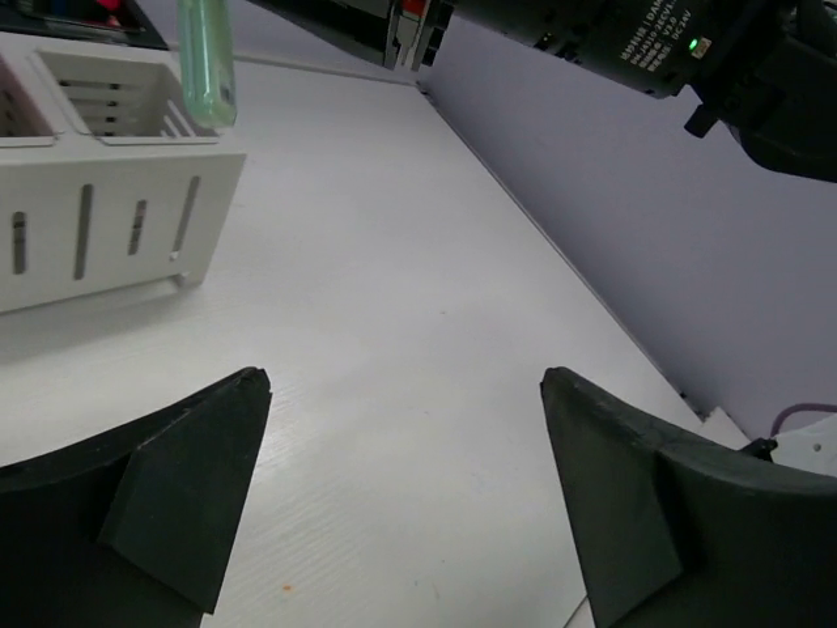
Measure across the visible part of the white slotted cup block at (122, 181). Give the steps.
True size ~ 15.1 cm
Opposite edges: (122, 49), (122, 285)
Apparent size = 285 - 49 = 236 px
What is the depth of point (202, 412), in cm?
10.8
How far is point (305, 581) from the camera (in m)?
0.314
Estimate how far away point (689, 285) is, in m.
0.713
